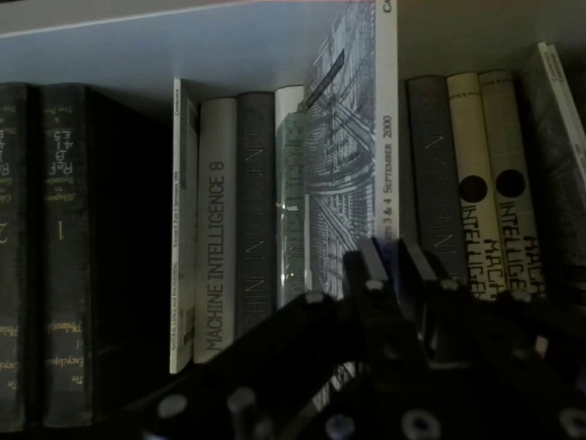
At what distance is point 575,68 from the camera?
1.087 feet

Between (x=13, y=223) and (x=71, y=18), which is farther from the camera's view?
(x=13, y=223)

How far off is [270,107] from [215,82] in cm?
5.4

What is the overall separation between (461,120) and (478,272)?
0.130 metres

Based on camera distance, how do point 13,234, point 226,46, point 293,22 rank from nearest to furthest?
point 293,22 → point 226,46 → point 13,234

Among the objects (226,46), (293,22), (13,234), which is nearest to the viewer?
(293,22)

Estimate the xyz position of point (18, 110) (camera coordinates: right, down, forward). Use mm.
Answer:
(-231, -92, 362)

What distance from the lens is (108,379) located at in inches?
13.97

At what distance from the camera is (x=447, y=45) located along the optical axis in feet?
1.026

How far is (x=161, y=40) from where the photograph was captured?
30.1 centimetres

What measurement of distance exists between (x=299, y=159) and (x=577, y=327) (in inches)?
11.35

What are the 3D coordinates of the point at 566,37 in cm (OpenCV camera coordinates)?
(19.9, -13.3, 29.7)

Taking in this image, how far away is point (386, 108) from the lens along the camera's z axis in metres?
0.159

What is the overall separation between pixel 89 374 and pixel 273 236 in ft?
0.609

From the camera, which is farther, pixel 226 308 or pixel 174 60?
pixel 226 308

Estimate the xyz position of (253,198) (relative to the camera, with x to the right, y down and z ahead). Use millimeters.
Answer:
(-36, -20, 385)

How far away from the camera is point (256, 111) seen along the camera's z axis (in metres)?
0.390

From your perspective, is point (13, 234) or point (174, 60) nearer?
point (174, 60)

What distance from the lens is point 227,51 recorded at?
31.7cm

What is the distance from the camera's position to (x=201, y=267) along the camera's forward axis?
1.298 ft

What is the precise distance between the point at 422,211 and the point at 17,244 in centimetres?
33.6

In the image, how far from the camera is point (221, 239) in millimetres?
393

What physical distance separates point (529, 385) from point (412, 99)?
321 millimetres
